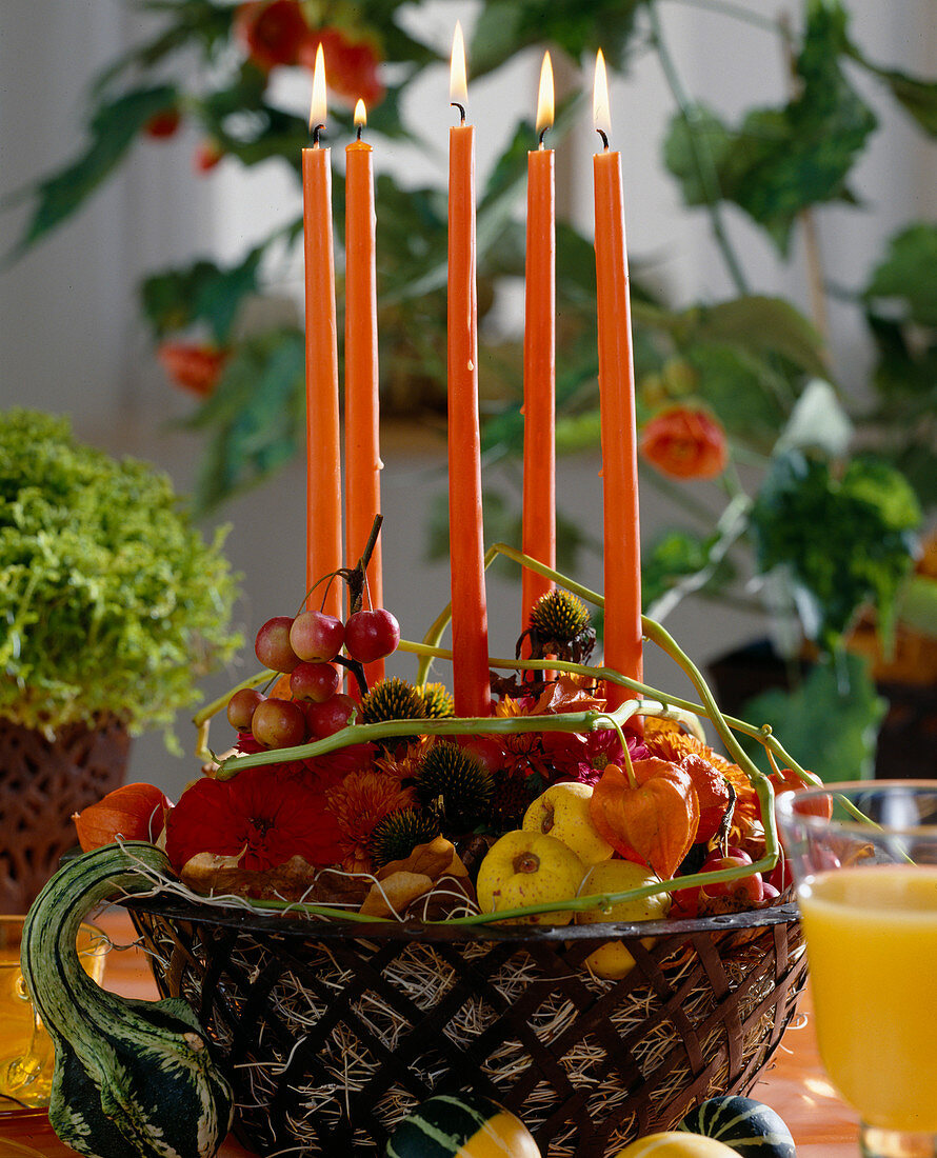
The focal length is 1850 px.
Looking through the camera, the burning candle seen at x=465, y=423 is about 81.0 centimeters away.
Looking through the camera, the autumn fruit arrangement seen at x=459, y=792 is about 76.6 centimeters away.
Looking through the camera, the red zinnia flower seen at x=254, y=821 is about 76.6 centimeters away.
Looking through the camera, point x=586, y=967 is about 71.1 centimeters away.
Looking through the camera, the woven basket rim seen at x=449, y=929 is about 69.4 centimeters away.
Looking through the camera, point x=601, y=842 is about 75.0 centimeters away.
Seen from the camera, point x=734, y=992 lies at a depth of 73.8 centimeters.
